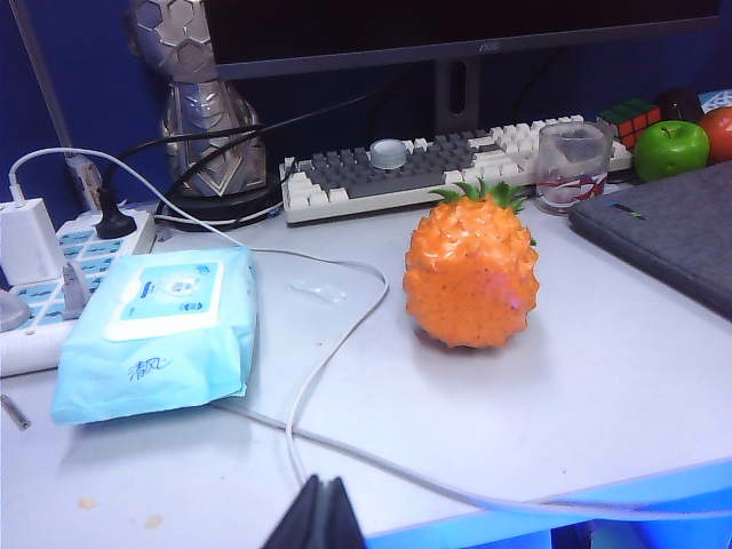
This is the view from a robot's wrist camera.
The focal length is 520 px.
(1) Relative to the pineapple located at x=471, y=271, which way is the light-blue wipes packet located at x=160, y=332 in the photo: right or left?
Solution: left
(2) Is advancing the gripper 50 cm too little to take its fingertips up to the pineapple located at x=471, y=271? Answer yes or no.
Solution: no
